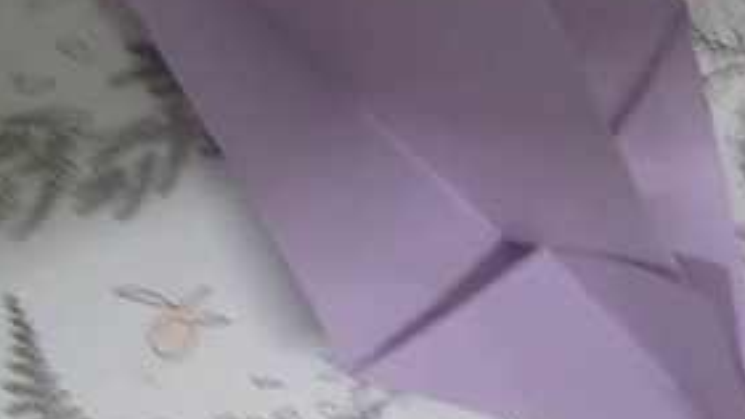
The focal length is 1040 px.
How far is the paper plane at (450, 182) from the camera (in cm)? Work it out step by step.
Real size ~ 10.8 cm
Edge pixels: (292, 275), (693, 41)
Size in the image = sqrt((693 - 292)**2 + (275 - 41)**2) = 464 px
Depth = focal length * real size / size in the image = 1040 * 10.8 / 464 = 24.2 cm
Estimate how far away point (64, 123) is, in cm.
19.6
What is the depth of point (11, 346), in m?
0.19
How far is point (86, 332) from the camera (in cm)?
19.5
